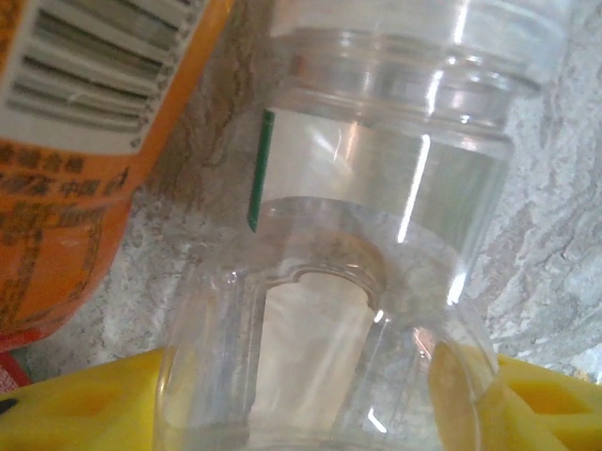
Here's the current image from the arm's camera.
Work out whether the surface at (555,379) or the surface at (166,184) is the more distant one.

the surface at (166,184)

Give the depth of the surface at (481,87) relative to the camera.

about 0.077 m

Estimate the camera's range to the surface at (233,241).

about 0.100 m

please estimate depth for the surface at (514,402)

about 0.061 m

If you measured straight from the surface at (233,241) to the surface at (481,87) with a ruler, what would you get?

about 0.070 m

